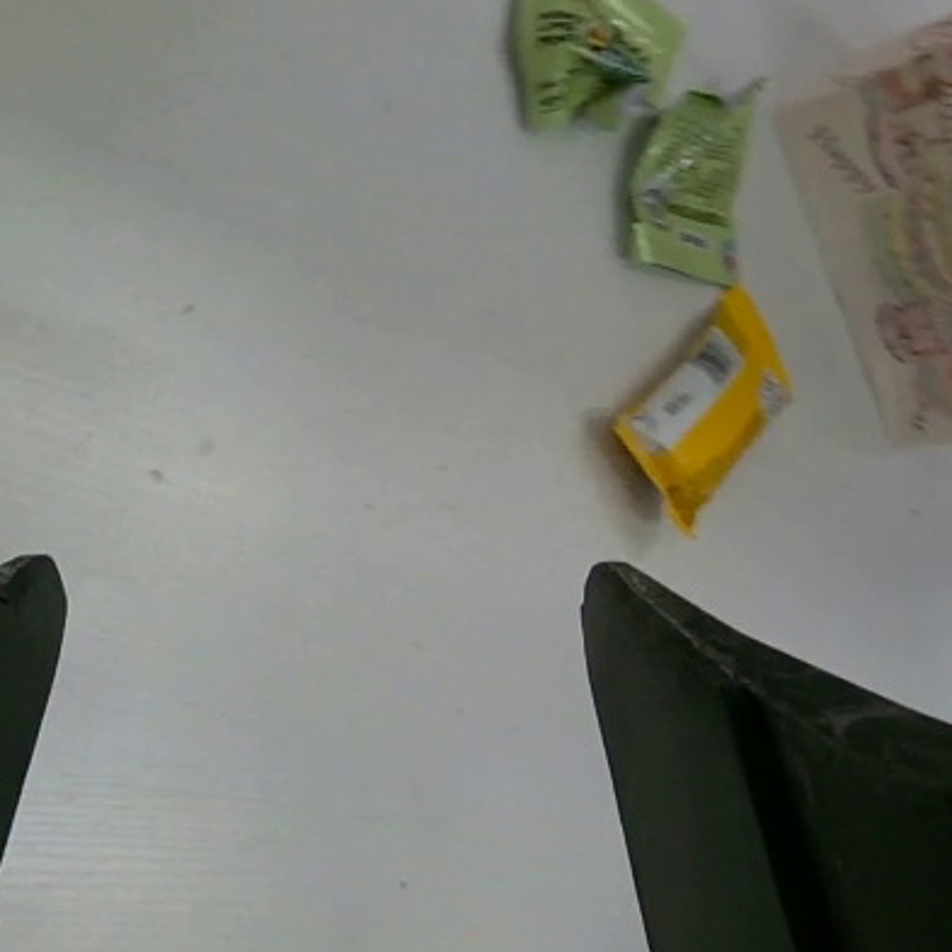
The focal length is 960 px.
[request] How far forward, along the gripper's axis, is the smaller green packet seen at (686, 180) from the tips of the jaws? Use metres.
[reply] 0.31
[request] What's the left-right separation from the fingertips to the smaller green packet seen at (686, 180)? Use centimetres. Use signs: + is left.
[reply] -16
